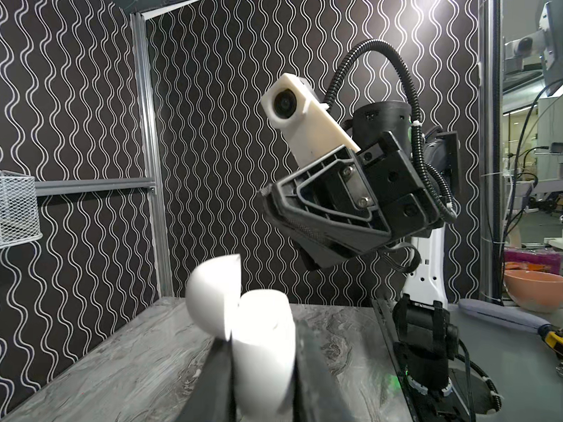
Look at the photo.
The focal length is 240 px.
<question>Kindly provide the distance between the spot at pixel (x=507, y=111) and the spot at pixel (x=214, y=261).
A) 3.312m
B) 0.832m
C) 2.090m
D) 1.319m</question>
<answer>B) 0.832m</answer>
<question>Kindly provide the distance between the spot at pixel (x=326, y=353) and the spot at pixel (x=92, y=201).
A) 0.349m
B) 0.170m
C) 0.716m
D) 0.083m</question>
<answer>C) 0.716m</answer>
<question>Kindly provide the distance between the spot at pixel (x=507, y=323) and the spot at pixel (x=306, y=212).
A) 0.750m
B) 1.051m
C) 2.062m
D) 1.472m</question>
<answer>A) 0.750m</answer>
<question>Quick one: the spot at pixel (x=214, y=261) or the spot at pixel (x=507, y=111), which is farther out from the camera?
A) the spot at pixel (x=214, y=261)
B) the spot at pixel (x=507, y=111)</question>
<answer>B) the spot at pixel (x=507, y=111)</answer>
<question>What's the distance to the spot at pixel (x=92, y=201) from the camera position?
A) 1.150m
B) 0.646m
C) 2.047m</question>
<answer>B) 0.646m</answer>
